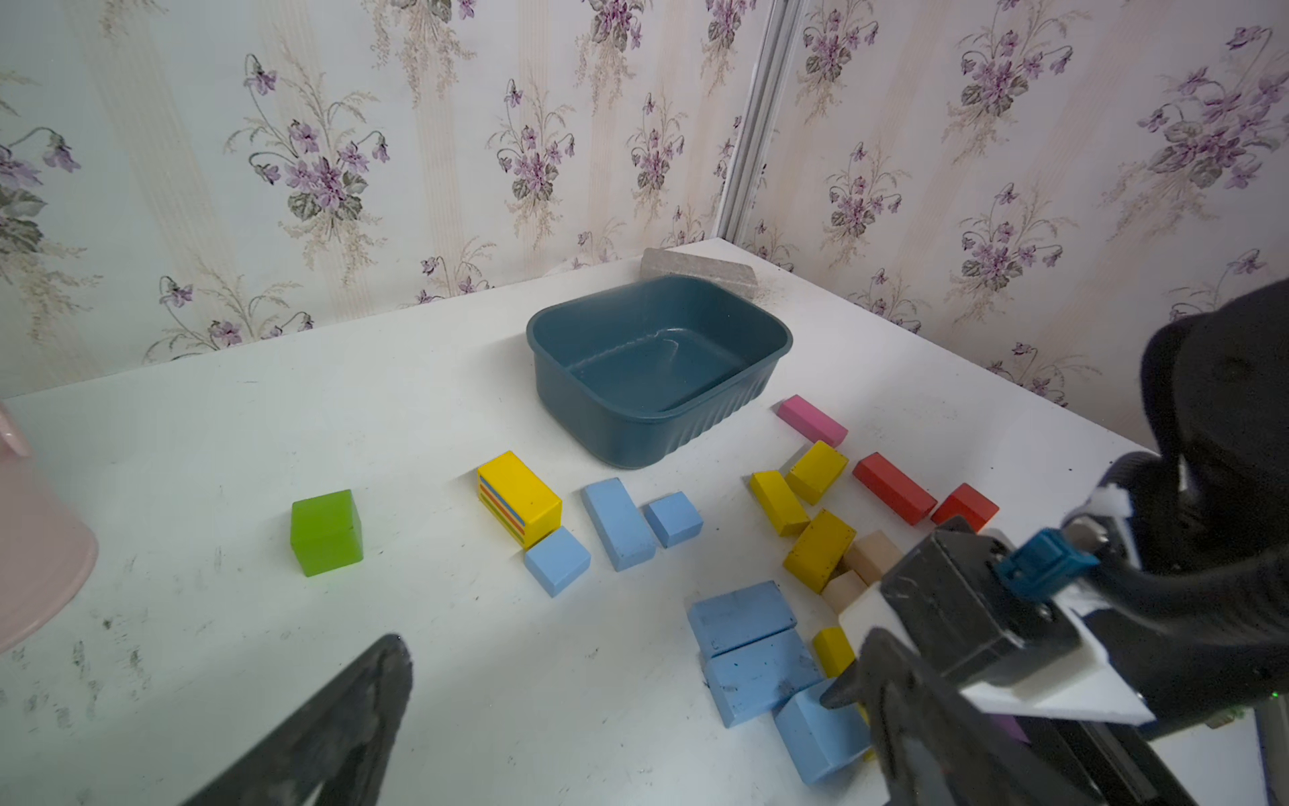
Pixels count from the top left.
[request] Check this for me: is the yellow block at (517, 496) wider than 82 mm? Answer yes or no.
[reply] No
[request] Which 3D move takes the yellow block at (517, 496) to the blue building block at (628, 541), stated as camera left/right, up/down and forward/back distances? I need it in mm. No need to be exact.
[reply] 72 right, 29 down and 5 forward
